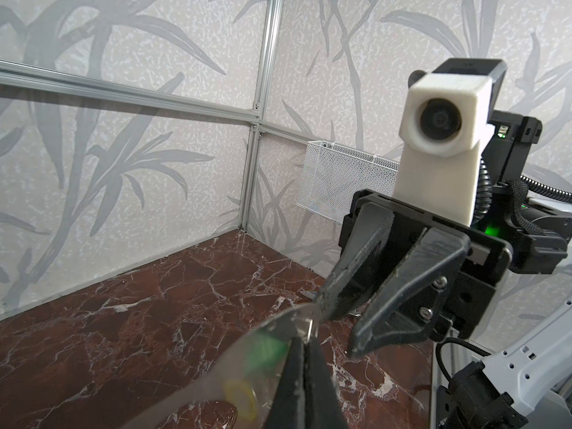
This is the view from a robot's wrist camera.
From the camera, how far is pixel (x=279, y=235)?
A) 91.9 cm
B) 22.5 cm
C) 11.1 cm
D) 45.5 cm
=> A
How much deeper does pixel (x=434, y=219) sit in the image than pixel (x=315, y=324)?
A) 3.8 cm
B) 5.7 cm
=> A
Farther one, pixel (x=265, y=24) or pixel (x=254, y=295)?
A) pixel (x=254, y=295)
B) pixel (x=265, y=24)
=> B
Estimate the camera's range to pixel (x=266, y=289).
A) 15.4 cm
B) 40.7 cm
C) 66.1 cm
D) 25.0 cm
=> C
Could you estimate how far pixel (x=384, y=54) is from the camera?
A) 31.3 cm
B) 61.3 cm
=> B
